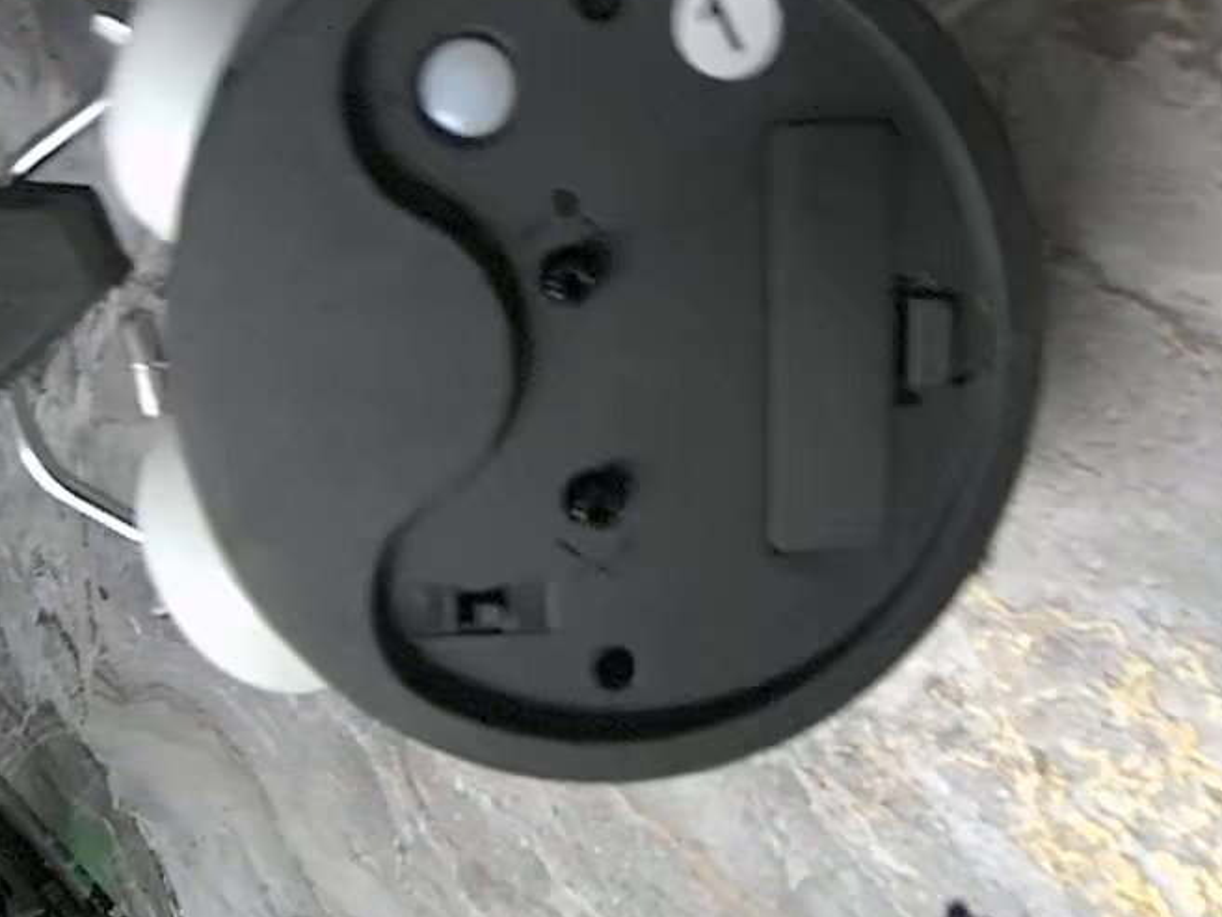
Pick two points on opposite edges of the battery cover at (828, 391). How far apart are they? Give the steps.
Real span ≈ 5.0 cm
Edges: (826, 552), (832, 122)
Apparent span = √((832 − 826)² + (552 − 122)²) = 430 px
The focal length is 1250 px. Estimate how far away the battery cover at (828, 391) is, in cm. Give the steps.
Distance = focal length × real span ÷ apparent span = 1250 × 5.0 ÷ 430 = 14.5 cm
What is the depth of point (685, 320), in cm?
15.6
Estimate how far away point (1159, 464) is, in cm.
19.0
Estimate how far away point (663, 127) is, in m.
0.15
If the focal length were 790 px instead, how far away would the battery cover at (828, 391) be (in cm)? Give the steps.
Distance = focal length × real span ÷ apparent span = 790 × 5.0 ÷ 430 = 9.2 cm
